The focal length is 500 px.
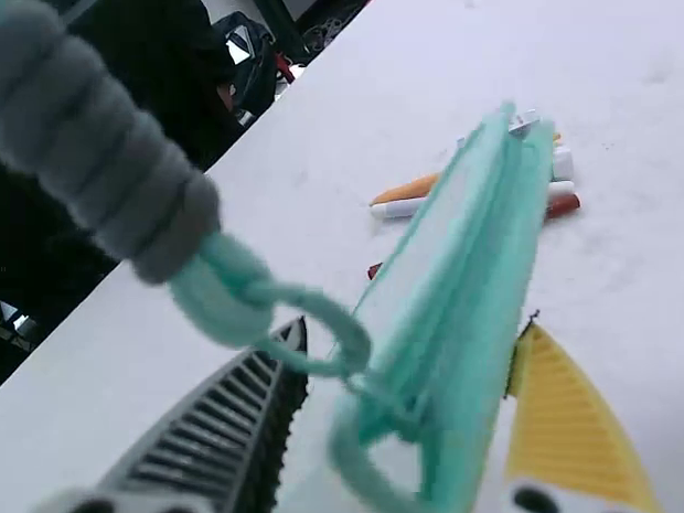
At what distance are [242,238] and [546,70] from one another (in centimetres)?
28.6

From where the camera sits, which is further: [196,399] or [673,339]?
[673,339]

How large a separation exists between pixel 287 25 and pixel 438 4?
1.457 metres

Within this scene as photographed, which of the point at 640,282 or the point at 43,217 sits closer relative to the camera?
the point at 640,282

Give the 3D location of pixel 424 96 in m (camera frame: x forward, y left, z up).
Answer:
(0.444, -0.073, 0.142)

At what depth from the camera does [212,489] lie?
82 millimetres

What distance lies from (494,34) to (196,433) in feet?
1.493

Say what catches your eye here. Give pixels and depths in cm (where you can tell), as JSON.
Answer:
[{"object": "pouch", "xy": [472, 265]}, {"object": "worktop", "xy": [607, 98], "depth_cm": 34.3}]

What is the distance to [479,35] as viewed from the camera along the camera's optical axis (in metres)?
0.459

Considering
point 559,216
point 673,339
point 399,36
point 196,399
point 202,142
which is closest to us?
point 196,399

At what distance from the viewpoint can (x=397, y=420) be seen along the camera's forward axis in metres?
0.102

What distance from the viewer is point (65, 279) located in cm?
64.9

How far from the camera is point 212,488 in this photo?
82 mm

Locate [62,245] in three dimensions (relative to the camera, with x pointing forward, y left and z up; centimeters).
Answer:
(62.4, 34.9, 1.4)

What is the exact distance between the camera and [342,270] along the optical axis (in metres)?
0.366

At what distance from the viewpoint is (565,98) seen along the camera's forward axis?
1.189 ft

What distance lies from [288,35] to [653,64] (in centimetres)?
170.8

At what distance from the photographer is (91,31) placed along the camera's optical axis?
548mm
